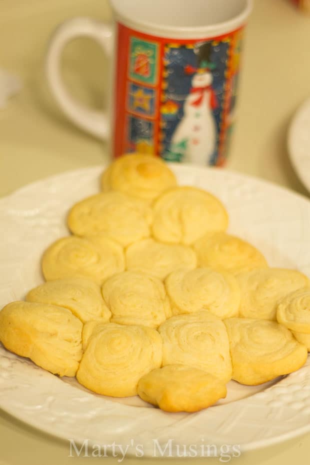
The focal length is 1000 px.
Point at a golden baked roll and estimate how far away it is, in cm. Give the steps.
Position in the image: (181, 388)
Endpoints: (138, 386), (226, 390)
Apparent size = sqrt((226 - 138)^2 + (390 - 386)^2) = 88 px
Real size ≈ 4.7 cm
Depth = focal length * real size / apparent size = 1000 * 4.7 / 88 = 53.4 cm
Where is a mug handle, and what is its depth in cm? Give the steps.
Position in the image: (55, 75)
Endpoints: (74, 18), (82, 128)
Apparent size = sqrt((82 - 74)^2 + (128 - 18)^2) = 110 px
Real size ≈ 8.0 cm
Depth = focal length * real size / apparent size = 1000 * 8.0 / 110 = 72.7 cm
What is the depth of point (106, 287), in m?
0.592
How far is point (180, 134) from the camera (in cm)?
69.2
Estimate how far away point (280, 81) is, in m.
0.855
